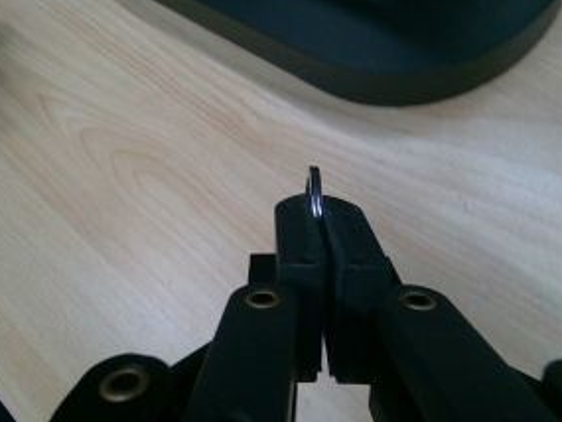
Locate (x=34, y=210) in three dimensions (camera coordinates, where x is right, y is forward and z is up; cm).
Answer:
(-14.5, 25.1, 0.1)

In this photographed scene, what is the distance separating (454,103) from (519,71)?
3.2cm

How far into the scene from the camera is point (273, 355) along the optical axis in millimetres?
60

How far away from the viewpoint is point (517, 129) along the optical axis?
19.0 centimetres

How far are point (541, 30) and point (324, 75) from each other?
0.10 m

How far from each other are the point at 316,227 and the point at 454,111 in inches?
5.45

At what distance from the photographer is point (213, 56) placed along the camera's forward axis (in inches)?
9.70

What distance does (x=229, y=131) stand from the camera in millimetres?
229

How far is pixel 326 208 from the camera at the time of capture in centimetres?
10.1

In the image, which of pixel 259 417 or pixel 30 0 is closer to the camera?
pixel 259 417

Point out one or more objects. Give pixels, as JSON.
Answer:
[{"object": "metal key ring", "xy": [314, 192]}]

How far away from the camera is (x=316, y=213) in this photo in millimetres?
99

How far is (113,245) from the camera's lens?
0.23 m

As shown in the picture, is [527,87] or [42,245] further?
[42,245]

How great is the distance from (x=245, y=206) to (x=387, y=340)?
0.15 metres

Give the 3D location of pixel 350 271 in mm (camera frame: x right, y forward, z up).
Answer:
(12, 76, -11)

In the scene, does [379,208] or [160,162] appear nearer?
[379,208]

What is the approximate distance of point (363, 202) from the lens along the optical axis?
199 mm
